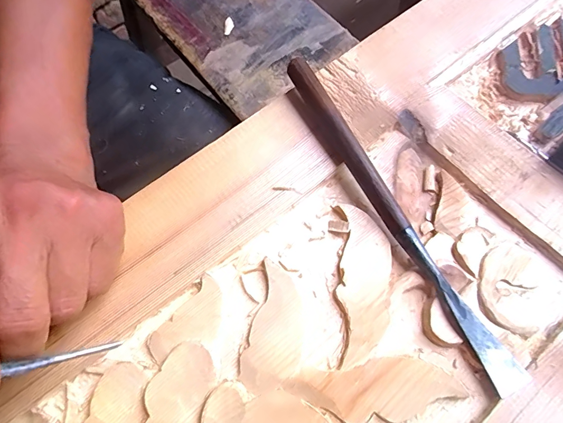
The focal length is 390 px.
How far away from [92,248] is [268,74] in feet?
0.793

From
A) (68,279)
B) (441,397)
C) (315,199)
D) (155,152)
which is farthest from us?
(155,152)

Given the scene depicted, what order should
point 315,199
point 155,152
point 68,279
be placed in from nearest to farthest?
point 68,279
point 315,199
point 155,152

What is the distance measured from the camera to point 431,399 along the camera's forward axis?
222 mm

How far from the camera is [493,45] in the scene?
32.8 centimetres

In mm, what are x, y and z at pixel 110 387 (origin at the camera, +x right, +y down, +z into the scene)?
(-99, 102, 223)

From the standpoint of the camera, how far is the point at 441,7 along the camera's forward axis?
0.348 m

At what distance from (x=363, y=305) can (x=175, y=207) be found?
0.464 ft

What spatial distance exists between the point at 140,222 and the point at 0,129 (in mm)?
103

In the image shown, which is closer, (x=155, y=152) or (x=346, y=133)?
(x=346, y=133)

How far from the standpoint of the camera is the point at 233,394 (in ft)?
0.729

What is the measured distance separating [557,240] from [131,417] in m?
0.287

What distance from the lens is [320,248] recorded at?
10.37 inches

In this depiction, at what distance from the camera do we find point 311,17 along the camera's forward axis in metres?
0.406

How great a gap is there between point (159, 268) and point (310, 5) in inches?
12.60

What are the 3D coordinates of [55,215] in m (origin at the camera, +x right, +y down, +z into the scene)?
(-0.110, 0.002, 0.188)

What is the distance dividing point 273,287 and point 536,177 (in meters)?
0.202

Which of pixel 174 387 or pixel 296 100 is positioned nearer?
pixel 174 387

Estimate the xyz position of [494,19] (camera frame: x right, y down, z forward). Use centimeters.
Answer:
(18.6, -16.8, 33.8)

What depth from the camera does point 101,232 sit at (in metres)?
0.207

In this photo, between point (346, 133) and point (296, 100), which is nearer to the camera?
point (346, 133)

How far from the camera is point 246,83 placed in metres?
0.368

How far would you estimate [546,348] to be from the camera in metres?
0.229
